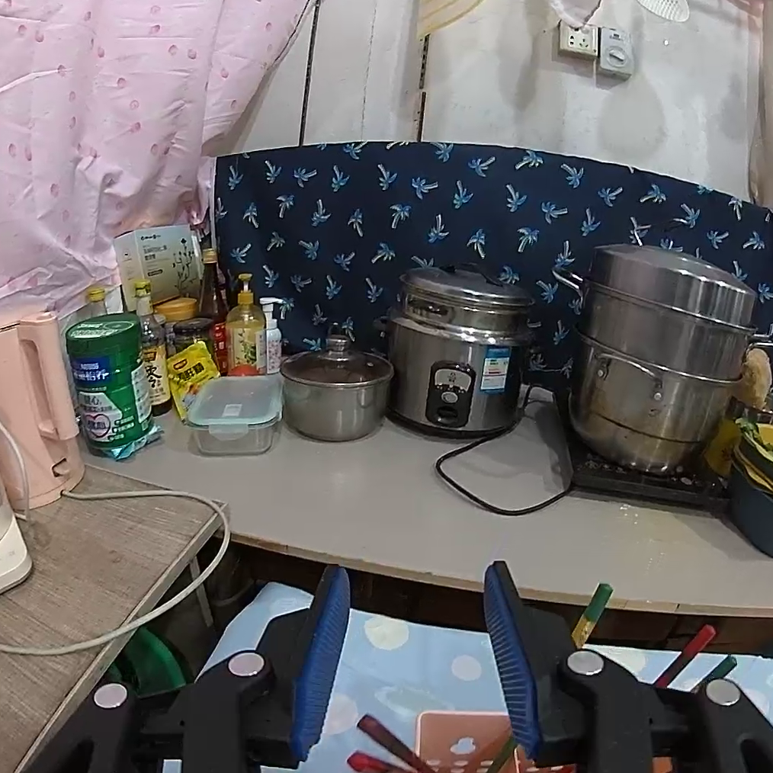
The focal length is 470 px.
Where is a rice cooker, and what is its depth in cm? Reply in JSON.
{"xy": [458, 327], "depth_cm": 70.6}
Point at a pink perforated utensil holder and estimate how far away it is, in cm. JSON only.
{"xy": [458, 743], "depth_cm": 25.5}
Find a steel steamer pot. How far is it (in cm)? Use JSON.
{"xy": [665, 327], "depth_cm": 55.5}
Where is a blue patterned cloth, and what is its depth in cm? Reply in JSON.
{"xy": [327, 223], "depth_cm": 93.0}
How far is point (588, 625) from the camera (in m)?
0.23
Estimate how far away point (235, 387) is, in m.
0.75
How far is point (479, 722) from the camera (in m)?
0.24
